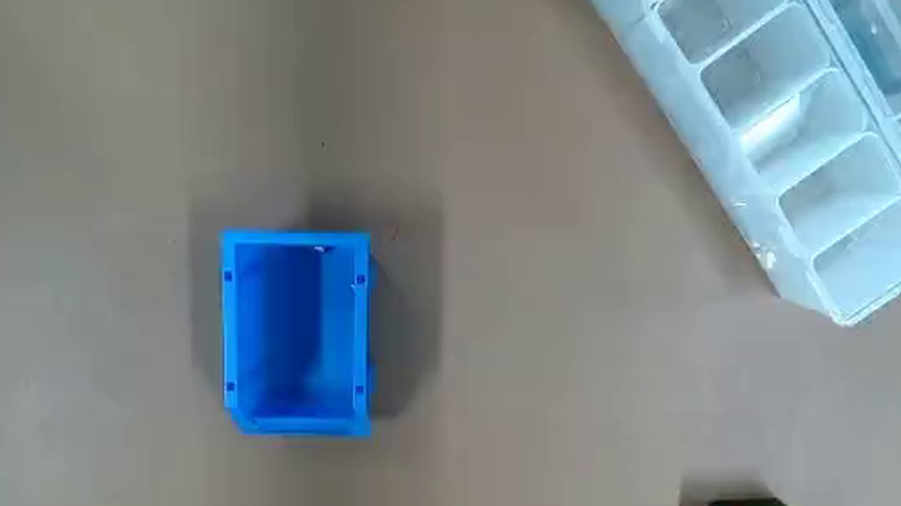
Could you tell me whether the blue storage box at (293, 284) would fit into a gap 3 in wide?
Nope.

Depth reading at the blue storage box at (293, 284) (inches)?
The distance between the camera and the blue storage box at (293, 284) comes out to 23.5 in.

